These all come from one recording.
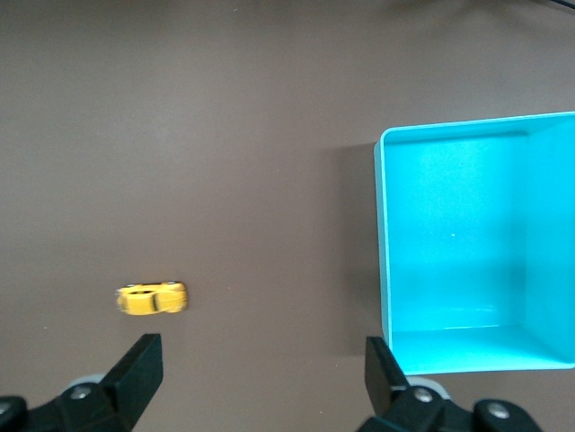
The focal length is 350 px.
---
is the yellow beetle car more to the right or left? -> Left
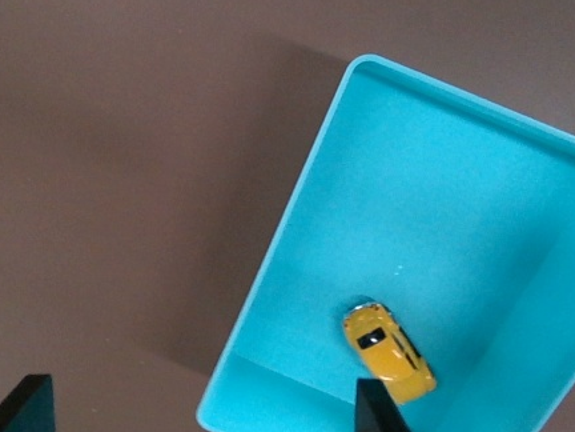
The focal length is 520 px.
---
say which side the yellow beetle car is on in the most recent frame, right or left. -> Right
